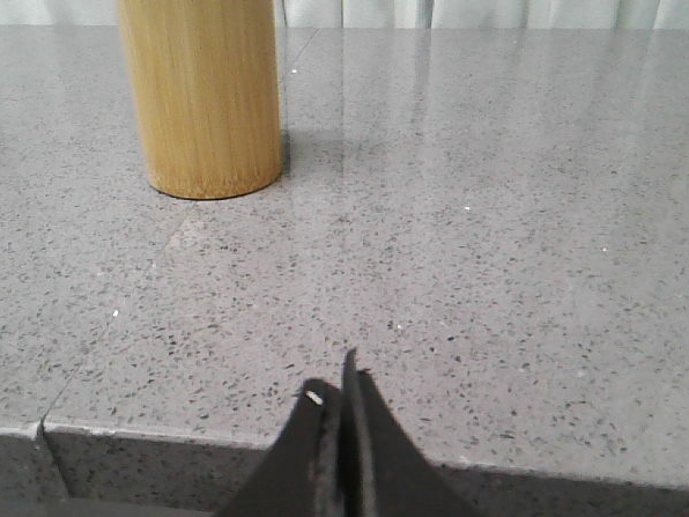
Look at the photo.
TCP to the tan bamboo cylinder at column 199, row 54 along tool axis: 0.19 meters
left or right the tan bamboo cylinder at column 199, row 54: left
the tan bamboo cylinder at column 199, row 54 height off gripper centerline, wrist view: 0.07 meters up
